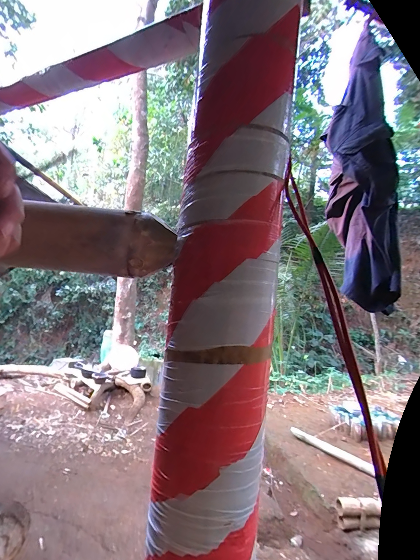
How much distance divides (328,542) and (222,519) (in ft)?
7.51

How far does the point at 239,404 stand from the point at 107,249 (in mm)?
198

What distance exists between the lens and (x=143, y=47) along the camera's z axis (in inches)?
19.23

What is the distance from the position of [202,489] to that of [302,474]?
2.66m

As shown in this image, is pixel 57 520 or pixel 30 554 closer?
pixel 30 554

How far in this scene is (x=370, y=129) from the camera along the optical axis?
84.4 cm

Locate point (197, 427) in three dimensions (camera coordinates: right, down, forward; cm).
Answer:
(-1.1, 13.5, 26.1)

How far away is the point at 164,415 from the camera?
0.955 feet

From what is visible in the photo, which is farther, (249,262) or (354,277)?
(354,277)

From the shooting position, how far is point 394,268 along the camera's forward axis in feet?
2.68

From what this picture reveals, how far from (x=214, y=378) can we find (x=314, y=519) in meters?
2.44

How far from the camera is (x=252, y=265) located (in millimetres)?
278

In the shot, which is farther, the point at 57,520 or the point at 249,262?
the point at 57,520

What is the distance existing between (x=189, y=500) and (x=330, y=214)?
96.2 cm

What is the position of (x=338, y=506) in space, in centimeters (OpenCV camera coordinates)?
(87.2, 154.1, 194.8)

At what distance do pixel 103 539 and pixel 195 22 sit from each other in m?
2.19

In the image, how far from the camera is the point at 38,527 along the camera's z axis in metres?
1.59

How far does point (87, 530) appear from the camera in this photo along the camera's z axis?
5.219ft

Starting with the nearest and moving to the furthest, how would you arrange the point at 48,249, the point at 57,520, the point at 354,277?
the point at 48,249, the point at 354,277, the point at 57,520

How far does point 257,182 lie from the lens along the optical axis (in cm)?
28.0

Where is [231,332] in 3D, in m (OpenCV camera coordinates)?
(0.020, 0.050, 0.268)

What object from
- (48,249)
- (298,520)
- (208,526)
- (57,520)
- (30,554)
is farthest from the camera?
(298,520)

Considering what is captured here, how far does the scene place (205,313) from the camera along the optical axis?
0.27 m
